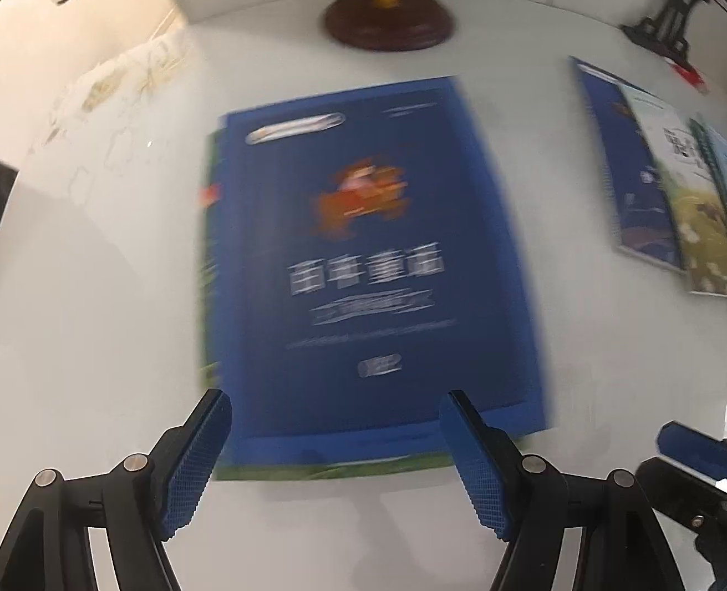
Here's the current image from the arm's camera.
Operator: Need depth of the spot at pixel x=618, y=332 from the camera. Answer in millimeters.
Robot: Estimated at 177 mm.
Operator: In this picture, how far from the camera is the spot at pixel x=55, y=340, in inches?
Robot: I'd estimate 7.7 in.
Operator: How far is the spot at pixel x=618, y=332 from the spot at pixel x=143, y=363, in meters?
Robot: Close to 0.312 m.
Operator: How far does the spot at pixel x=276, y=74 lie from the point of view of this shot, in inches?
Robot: I'd say 10.0 in.
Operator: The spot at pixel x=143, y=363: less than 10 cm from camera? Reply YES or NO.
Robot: NO
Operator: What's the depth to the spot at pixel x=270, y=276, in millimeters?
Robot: About 170 mm.
